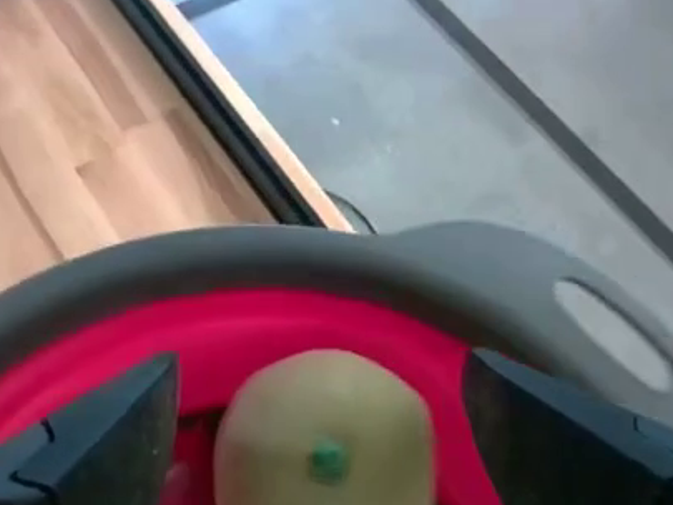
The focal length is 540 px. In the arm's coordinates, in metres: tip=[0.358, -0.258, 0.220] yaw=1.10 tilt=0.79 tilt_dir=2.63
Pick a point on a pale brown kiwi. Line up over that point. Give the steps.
Pale brown kiwi: pixel (324, 465)
Spot straight below the gripper: (335, 379)
Offset right in the image ≈ -0.003 m
Offset up in the image ≈ -0.017 m
Image right, in the arm's axes = (cos(yaw), sin(yaw)) = (cos(1.10), sin(1.10)) = (0.454, 0.891)
Image up, in the arm's axes = (-sin(yaw), cos(yaw)) = (-0.891, 0.454)
Move = offset right × image right + offset up × image up = -0.003 × (0.454, 0.891) + (-0.017) × (-0.891, 0.454) = (0.014, -0.010) m
Target = tip + move = (0.358, -0.258) + (0.014, -0.010) = (0.372, -0.268) m
Length of the move = √(0.014² + (-0.010)²) = 0.017 m
Lined up before the move (within 0.02 m)? 0.017 < 0.02, so yes
